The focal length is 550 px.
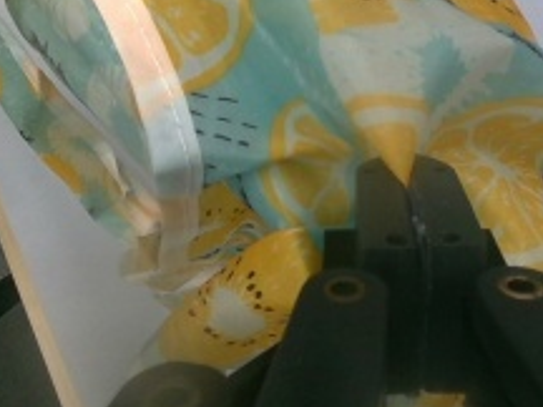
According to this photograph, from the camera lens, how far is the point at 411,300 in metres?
0.081

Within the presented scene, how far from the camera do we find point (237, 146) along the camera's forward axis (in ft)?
0.380

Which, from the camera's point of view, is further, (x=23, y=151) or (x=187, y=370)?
(x=23, y=151)

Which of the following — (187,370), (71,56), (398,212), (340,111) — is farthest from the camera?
(71,56)

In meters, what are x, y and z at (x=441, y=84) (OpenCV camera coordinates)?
(0.037, -0.026, 0.113)

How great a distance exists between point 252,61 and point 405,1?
36mm

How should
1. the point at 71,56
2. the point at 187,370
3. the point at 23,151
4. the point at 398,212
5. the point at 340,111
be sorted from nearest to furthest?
1. the point at 187,370
2. the point at 398,212
3. the point at 340,111
4. the point at 71,56
5. the point at 23,151

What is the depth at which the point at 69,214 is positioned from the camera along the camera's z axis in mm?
401

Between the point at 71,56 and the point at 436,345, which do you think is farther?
the point at 71,56

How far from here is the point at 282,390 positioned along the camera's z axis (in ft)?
0.187

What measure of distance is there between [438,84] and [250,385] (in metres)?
0.076

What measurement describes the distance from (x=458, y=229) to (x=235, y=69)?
0.059 meters

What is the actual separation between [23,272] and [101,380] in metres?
0.095

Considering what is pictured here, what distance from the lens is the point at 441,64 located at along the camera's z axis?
0.362ft

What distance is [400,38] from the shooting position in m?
0.109

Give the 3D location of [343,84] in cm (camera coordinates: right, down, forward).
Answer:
(1.4, -2.4, 10.6)

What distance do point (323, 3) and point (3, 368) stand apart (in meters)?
0.512

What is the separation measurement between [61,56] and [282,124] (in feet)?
0.195

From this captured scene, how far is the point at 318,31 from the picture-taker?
107 mm

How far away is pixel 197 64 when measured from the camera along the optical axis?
113 millimetres

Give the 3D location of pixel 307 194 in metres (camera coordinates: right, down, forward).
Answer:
(0.008, -0.002, 0.122)

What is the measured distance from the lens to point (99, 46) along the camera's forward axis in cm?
12.4

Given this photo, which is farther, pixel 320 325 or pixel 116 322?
pixel 116 322
